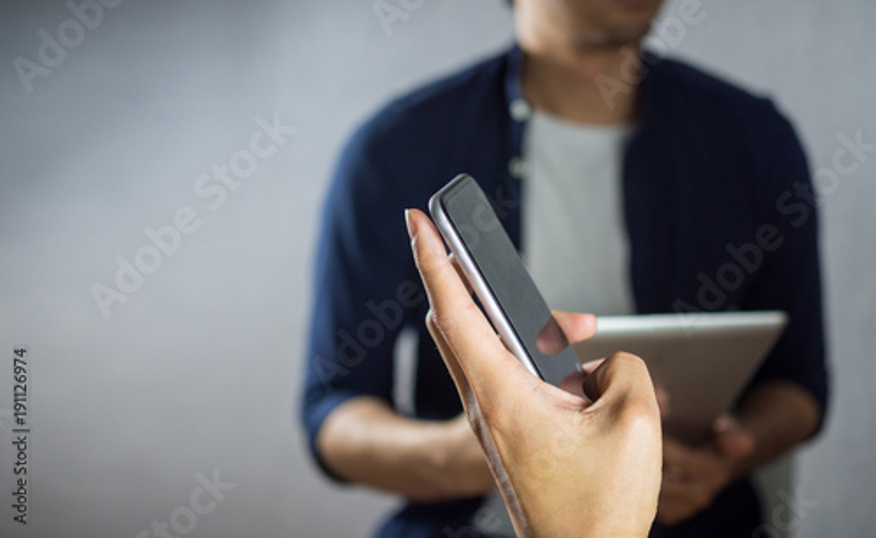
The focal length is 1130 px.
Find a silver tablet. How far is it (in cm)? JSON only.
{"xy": [691, 358], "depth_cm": 92.5}
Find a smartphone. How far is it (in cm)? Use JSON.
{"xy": [500, 277], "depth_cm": 63.9}
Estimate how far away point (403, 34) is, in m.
1.299
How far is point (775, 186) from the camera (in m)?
1.210
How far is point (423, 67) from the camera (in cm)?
130.3
